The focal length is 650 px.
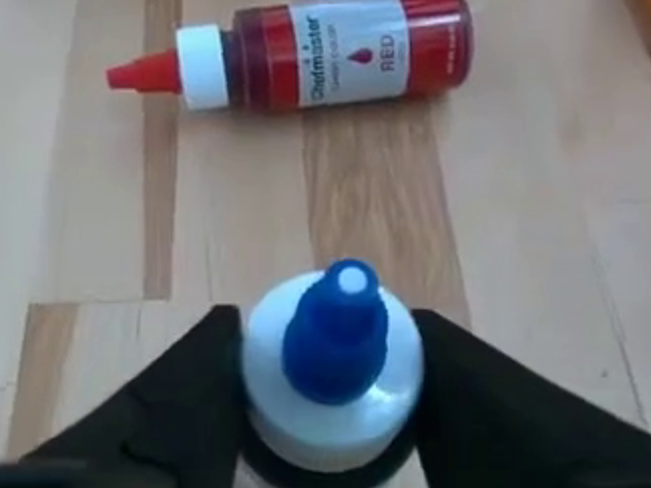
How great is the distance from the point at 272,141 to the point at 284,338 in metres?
0.142

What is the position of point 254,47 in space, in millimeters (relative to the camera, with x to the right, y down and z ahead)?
(-23, -63, 206)

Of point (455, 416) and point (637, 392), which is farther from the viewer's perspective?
point (637, 392)

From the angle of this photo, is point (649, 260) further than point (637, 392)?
Yes

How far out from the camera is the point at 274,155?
0.223 meters

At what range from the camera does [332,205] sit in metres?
0.215

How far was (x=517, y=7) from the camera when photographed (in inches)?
10.43

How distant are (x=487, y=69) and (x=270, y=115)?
0.084 metres

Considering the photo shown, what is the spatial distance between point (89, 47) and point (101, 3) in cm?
2.4

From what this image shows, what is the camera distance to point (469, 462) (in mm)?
82

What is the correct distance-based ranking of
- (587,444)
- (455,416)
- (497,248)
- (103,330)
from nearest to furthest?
(587,444)
(455,416)
(103,330)
(497,248)

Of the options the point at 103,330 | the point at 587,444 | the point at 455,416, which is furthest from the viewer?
the point at 103,330

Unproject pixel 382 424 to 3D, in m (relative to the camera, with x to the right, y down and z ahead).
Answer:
(0.008, 0.025, 0.092)

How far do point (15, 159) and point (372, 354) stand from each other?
0.584 feet

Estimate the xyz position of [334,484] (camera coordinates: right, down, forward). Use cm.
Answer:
(0.1, 3.7, 10.1)

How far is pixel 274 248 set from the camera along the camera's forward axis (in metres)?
0.207

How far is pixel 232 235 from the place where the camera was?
20.8 centimetres

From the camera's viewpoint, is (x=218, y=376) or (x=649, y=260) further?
(x=649, y=260)

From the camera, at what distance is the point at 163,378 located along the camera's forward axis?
0.077 metres

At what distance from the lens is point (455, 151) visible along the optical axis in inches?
9.01

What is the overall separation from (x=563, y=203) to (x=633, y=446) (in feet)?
0.546

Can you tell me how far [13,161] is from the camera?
0.215 meters
